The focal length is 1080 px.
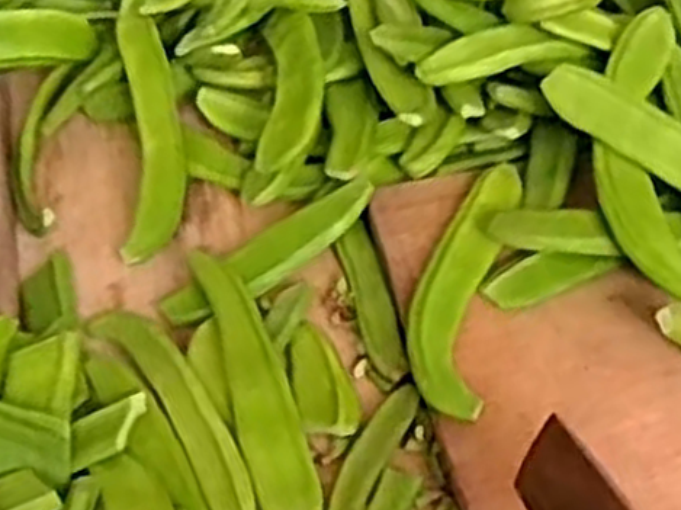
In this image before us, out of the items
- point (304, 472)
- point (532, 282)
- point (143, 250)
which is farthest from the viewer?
point (143, 250)

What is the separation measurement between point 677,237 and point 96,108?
0.411 metres

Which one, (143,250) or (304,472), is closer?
(304,472)

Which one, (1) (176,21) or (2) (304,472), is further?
(1) (176,21)

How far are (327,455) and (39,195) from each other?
266mm

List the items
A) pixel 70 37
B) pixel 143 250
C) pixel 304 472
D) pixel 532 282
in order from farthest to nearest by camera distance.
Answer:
pixel 70 37, pixel 143 250, pixel 532 282, pixel 304 472

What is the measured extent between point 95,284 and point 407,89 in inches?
9.02

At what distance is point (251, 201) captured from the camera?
69.7 cm

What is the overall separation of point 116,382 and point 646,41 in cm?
37.0

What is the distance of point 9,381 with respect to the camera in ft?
1.858

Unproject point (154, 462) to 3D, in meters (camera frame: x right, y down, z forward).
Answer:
(-0.098, 0.109, 0.566)

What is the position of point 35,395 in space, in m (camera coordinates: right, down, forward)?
(-0.158, 0.074, 0.565)

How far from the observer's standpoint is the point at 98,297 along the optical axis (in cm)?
66.2

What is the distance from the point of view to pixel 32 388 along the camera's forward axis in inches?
22.32

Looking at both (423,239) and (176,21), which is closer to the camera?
(423,239)

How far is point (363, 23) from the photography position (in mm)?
726

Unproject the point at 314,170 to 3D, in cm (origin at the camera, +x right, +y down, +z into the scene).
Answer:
(-1.7, -5.4, 70.6)

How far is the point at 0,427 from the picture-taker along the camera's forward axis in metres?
0.525

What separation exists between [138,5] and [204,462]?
1.095ft

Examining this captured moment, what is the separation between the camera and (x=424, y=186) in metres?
0.675

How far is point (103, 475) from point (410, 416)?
165 millimetres

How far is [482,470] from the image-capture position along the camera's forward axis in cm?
54.4

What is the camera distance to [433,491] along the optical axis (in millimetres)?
563
